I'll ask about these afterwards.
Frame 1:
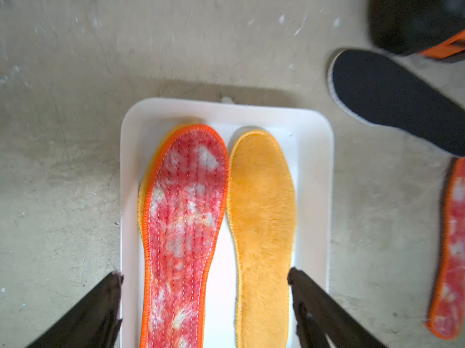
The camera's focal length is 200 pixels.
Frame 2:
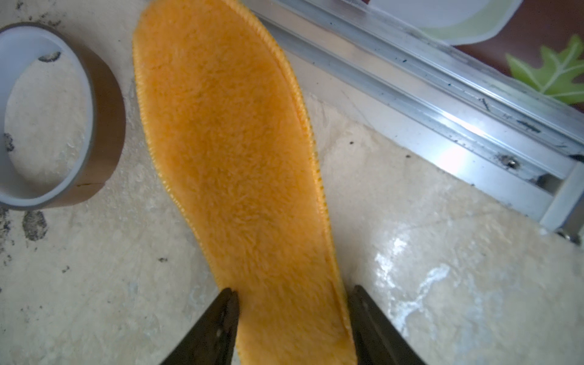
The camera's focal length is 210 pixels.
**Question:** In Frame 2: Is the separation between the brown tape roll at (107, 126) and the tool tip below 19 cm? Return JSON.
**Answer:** {"value": true}

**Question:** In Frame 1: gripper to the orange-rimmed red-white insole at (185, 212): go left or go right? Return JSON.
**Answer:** {"value": "left"}

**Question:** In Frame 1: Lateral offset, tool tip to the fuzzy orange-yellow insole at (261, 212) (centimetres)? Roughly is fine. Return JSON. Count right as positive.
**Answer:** {"right_cm": 5}

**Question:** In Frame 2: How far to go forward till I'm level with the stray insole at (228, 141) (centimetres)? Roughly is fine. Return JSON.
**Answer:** {"value_cm": 3}

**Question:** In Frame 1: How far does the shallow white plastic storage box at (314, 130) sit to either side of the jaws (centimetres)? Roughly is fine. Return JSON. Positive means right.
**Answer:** {"right_cm": 10}

